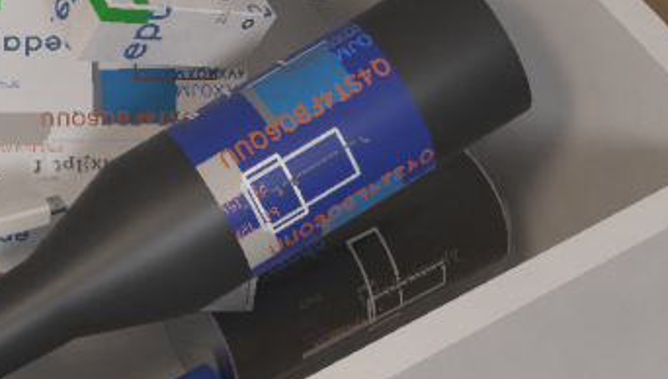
<question>How far off is the can at (354,278) from whoever took this picture? [mm] No need to be exact.</question>
<answer>883 millimetres</answer>
<question>Depth estimate for the bottle at (241,184), please. [mm] No need to be exact.</question>
<answer>781 millimetres</answer>
<question>How far does point (385,116) lie from the point of view of this shot? [mm] No need to be exact.</question>
<answer>791 millimetres</answer>
<question>Give me the depth of point (577,329). [mm] No need to be exact.</question>
<answer>773 millimetres</answer>
<question>Tell me how far into the scene point (551,348) sits, measured from the camera. [mm] No need to be exact.</question>
<answer>772 millimetres</answer>
